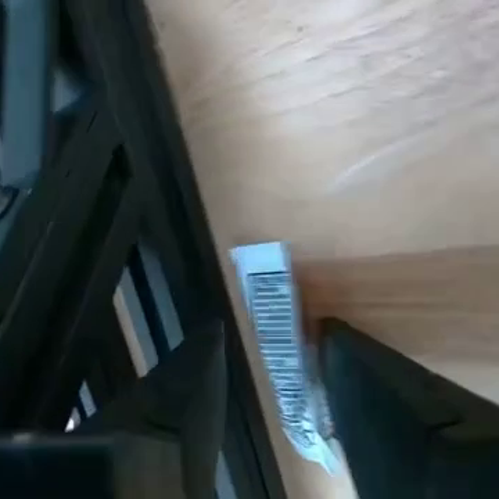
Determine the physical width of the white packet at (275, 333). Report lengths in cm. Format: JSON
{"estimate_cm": 1.2}
